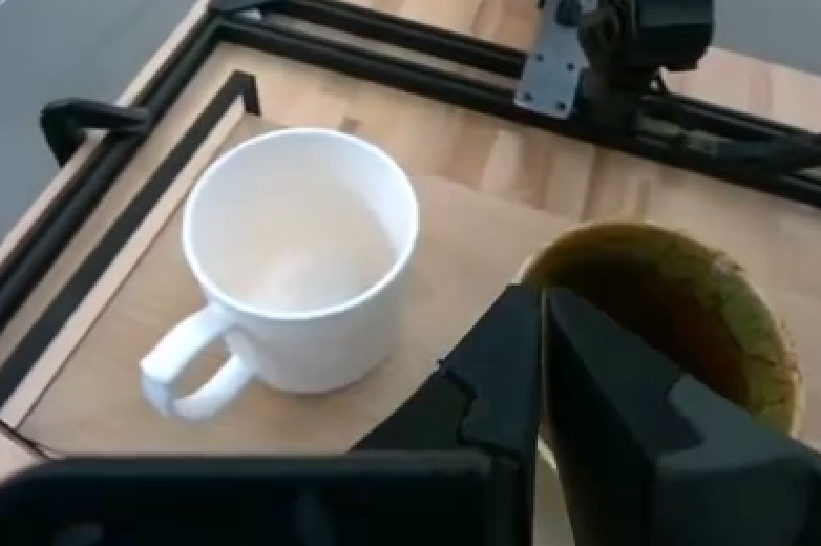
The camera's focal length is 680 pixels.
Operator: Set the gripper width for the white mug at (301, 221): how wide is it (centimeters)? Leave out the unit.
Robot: 8.1
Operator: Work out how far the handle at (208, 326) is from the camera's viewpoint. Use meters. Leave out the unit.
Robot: 0.237
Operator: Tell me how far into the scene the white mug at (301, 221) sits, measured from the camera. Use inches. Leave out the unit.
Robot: 10.2
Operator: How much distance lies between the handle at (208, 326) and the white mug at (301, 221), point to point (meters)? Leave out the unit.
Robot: 0.050
